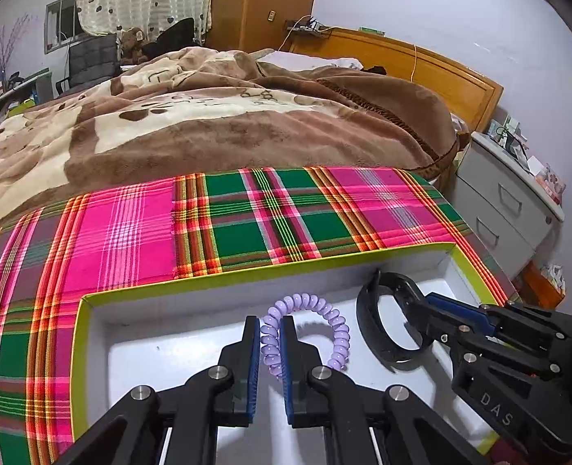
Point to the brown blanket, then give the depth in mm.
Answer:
(233, 135), 471 mm

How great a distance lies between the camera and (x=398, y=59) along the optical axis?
1.00 metres

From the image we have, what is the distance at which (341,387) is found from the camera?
6.6 centimetres

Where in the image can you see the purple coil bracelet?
[307, 332]

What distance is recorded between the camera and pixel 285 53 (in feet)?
4.30

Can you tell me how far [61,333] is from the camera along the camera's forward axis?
105 mm

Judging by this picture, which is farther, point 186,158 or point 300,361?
point 186,158

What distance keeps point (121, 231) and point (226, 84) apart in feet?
2.62

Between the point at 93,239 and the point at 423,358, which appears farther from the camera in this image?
the point at 93,239

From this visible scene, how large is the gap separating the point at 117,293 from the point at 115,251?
0.07m

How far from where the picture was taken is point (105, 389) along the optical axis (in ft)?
0.30

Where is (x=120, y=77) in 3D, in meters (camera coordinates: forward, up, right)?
(0.733, 0.677, -0.670)

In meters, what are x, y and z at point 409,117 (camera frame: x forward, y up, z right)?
(0.657, 0.365, 0.384)

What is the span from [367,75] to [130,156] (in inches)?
30.82

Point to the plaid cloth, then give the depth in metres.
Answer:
(233, 217), 0.208 metres

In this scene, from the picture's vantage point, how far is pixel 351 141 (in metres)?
0.52

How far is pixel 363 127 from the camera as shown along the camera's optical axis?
650 millimetres

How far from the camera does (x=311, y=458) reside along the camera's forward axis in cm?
8.9

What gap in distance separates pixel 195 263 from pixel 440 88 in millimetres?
1295

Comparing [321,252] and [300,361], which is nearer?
[300,361]
